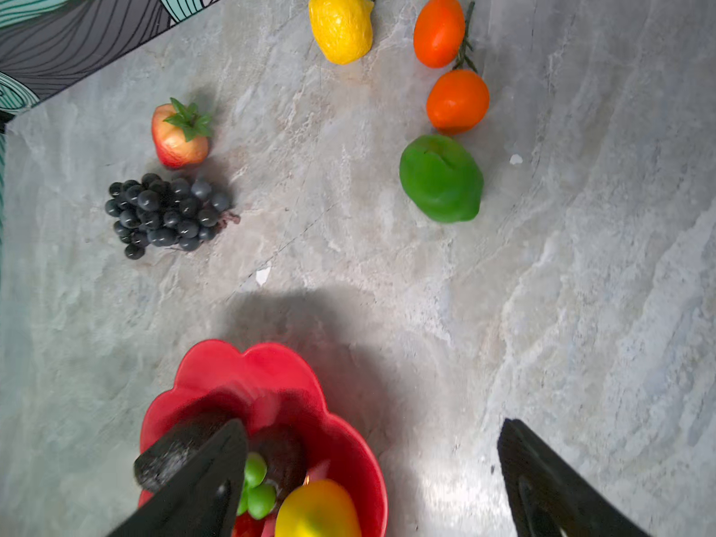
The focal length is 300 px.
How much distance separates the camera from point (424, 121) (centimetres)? Close to 24.9 cm.
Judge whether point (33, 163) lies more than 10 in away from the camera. Yes.
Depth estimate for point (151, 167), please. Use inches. About 15.4 in.
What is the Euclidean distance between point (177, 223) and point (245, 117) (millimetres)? My estimate is 127 mm.
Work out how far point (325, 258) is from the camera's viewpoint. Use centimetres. Depth: 28.1 cm.
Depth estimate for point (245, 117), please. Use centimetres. About 33.1 cm.
